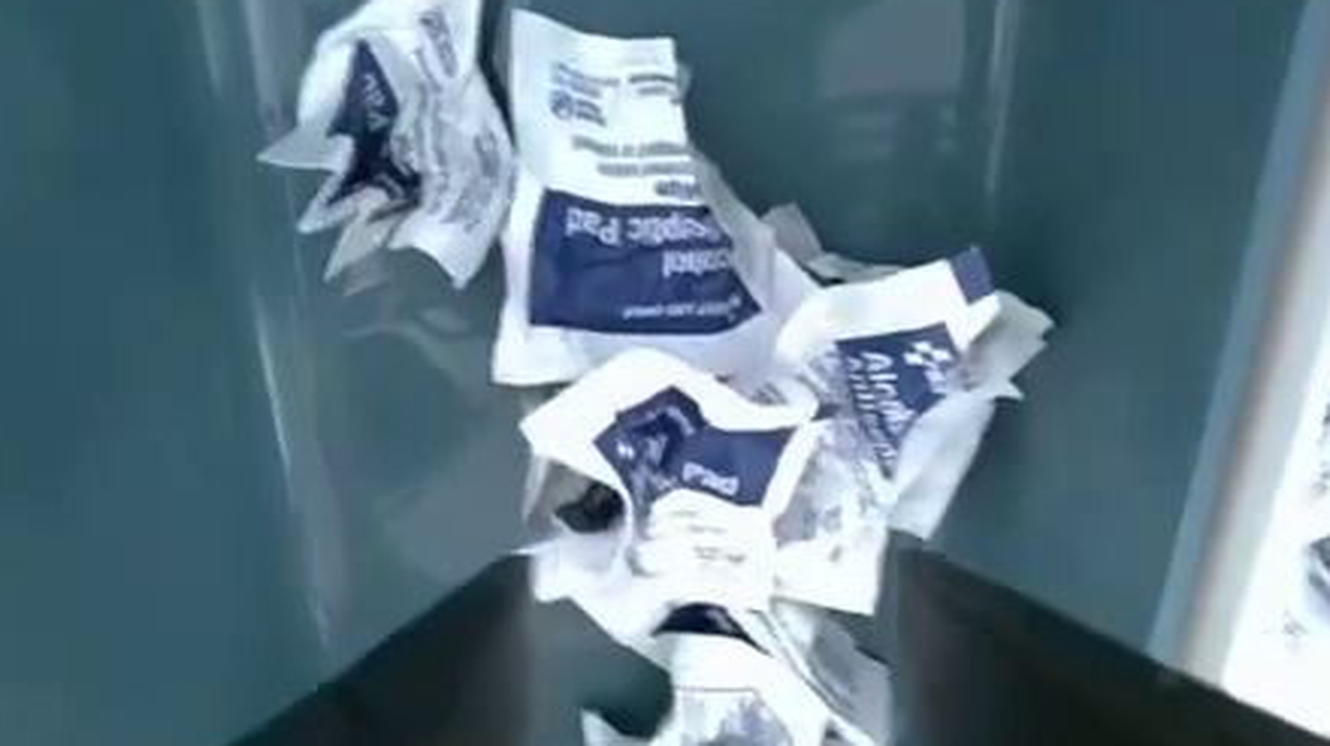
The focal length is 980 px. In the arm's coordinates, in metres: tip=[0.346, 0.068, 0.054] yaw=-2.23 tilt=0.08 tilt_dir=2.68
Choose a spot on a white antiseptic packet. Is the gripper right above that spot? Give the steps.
White antiseptic packet: pixel (699, 451)
Spot straight below the gripper: (690, 487)
Error right in the picture ≈ 0.001 m
Error up in the picture ≈ 0.005 m
Picture right, in the arm's axes = (cos(yaw), sin(yaw)) = (cos(-2.23), sin(-2.23)) = (-0.612, -0.790)
Picture up, in the arm's axes = (-sin(yaw), cos(yaw)) = (0.790, -0.612)
Move = error right · picture right + error up · picture up = 0.001 · (-0.612, -0.790) + 0.005 · (0.790, -0.612) = (0.003, -0.004) m
Target = tip + move = (0.346, 0.068) + (0.003, -0.004) = (0.349, 0.064) m
Distance to move = √(0.003² + (-0.004)²) = 0.005 m
Lined up (within 0.02 m)? 0.005 < 0.02, so yes
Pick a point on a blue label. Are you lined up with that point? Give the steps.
Blue label: pixel (630, 258)
Spot straight below the gripper: (690, 487)
Error right in the picture ≈ -0.008 m
Error up in the picture ≈ 0.028 m
Picture right, in the arm's axes = (cos(yaw), sin(yaw)) = (cos(-2.23), sin(-2.23)) = (-0.612, -0.790)
Picture up, in the arm's axes = (-sin(yaw), cos(yaw)) = (0.790, -0.612)
Move = error right · picture right + error up · picture up = -0.008 · (-0.612, -0.790) + 0.028 · (0.790, -0.612) = (0.027, -0.011) m
Target = tip + move = (0.346, 0.068) + (0.027, -0.011) = (0.373, 0.057) m
Distance to move = √(0.027² + (-0.011)²) = 0.029 m
Lined up (within 0.02 m)? 0.029 ≥ 0.02, so no
